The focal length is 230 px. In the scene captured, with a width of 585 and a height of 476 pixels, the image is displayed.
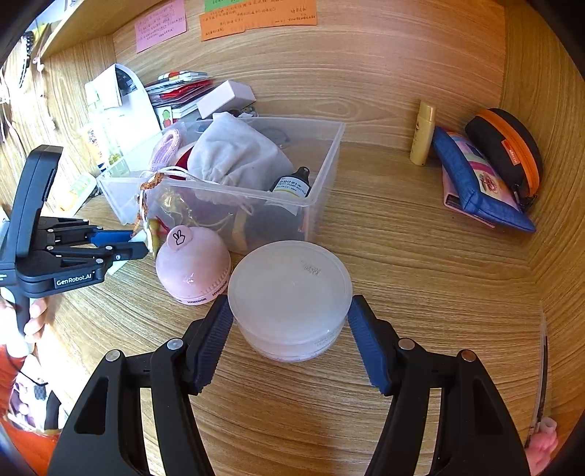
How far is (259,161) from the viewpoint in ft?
0.634

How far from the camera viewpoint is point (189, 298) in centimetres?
15.4

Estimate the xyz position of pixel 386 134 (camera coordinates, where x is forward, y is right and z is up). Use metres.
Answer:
(0.327, 0.164, 0.184)

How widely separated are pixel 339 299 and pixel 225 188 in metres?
0.099

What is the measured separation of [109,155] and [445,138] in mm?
571

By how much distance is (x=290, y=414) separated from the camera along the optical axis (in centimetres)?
10.9

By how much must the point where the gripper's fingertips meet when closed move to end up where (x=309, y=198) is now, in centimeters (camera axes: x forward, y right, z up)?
(0.0, 1.0, 6.2)

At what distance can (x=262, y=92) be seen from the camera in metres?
0.327

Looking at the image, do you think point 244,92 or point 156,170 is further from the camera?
point 244,92

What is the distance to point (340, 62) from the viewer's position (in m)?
0.259

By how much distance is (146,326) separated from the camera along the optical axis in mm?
151

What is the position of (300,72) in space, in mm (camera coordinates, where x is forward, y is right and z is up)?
(289, 17, 276)

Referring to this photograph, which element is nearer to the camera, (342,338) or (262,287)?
(262,287)

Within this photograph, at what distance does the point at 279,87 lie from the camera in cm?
31.6

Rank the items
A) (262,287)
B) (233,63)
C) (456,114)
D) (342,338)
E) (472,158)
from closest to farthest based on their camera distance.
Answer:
(262,287) → (342,338) → (472,158) → (456,114) → (233,63)

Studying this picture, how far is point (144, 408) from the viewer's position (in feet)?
0.338

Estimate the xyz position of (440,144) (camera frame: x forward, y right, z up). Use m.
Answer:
(0.243, 0.212, 0.139)

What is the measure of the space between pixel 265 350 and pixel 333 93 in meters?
0.365

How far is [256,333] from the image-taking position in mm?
96

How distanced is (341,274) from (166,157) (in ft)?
0.752

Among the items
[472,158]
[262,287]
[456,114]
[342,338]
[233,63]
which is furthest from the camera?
[233,63]

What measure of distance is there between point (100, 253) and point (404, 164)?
0.395m

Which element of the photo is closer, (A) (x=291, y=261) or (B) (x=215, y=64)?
(A) (x=291, y=261)

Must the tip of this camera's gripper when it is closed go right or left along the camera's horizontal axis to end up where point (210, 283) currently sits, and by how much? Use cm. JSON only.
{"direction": "left", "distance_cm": 5.9}

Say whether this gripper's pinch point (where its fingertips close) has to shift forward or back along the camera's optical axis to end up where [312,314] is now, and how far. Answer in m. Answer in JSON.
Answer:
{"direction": "back", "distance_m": 0.030}

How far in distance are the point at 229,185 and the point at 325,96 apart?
0.257 m

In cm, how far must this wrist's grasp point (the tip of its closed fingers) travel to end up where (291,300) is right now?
2.6
